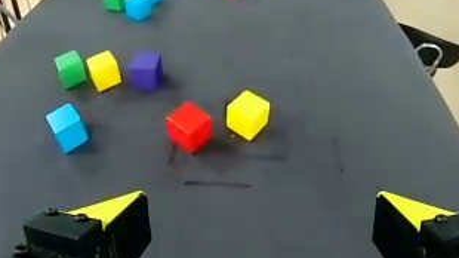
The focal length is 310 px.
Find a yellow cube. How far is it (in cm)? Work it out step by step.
Pixel: (249, 111)
Endpoints: (232, 131), (262, 98)
Size in pixels = √((262 − 232)² + (131 − 98)²) = 45 px
True size ≈ 4.4 cm
Depth = focal length × true size ÷ size in pixels = 310 × 4.4 ÷ 45 = 30.3 cm
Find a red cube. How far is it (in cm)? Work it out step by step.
Pixel: (190, 123)
Endpoints: (174, 111), (207, 143)
Size in pixels = √((207 − 174)² + (143 − 111)²) = 46 px
True size ≈ 4.3 cm
Depth = focal length × true size ÷ size in pixels = 310 × 4.3 ÷ 46 = 29.0 cm
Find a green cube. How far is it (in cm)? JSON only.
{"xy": [71, 67], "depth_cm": 30.6}
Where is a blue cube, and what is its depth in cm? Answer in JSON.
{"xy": [67, 126], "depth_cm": 24.2}
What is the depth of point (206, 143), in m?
0.294
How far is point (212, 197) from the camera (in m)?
0.252
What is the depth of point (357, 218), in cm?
25.3
